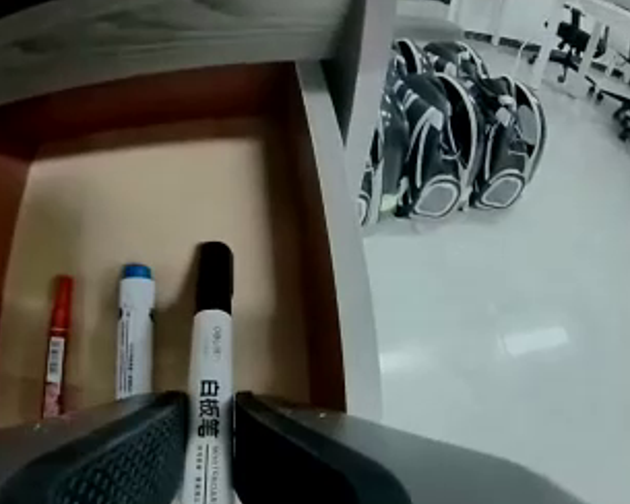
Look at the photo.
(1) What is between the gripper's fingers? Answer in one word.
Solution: Marker
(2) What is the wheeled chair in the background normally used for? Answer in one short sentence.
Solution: It is used for sitting on, usually at a desk.
(3) Guess how far the black marker at (213, 308) is from the lens. (in meters)
Solution: 0.122
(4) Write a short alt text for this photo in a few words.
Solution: Robot gripper at a drawer of markers
(5) Say the depth of the red marker at (54, 348). (in meters)
Solution: 0.115
